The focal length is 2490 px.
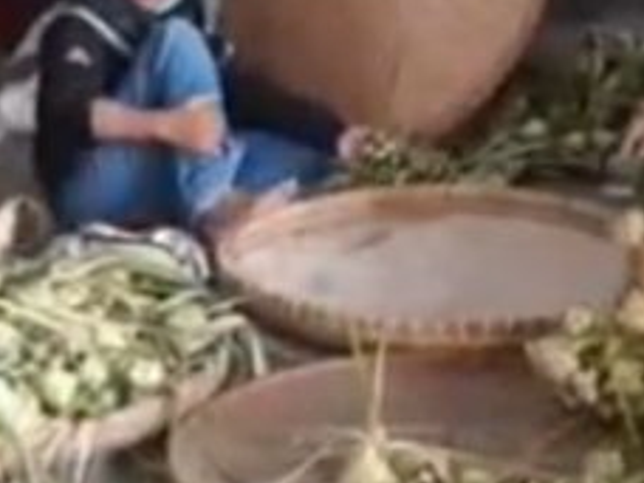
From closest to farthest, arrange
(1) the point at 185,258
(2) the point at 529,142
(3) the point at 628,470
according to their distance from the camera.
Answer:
(3) the point at 628,470
(1) the point at 185,258
(2) the point at 529,142

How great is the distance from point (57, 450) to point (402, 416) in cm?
46

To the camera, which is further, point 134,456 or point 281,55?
point 281,55

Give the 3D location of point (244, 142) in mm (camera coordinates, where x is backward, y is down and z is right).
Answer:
(-4550, -181, -142)

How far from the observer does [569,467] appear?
314 cm

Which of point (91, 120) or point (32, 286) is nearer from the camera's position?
point (32, 286)

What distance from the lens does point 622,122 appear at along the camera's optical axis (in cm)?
472

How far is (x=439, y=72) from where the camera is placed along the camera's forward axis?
16.5 ft

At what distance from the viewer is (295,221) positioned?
3.99m

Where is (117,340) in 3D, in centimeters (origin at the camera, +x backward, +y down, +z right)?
(-338, 13, -28)

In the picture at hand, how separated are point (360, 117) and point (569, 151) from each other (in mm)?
552

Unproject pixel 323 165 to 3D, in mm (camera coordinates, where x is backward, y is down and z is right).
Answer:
(-4587, -141, 2)

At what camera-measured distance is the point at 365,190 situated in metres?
4.13

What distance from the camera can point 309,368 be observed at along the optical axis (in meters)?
3.42

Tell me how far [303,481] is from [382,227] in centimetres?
98

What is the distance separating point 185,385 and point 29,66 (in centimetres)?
230

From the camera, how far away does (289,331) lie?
3.65 m

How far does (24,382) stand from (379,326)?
0.55m

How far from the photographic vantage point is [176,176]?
4.19 meters

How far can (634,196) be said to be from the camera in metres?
4.33

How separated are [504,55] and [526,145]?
0.37 m

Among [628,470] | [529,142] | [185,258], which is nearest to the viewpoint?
[628,470]
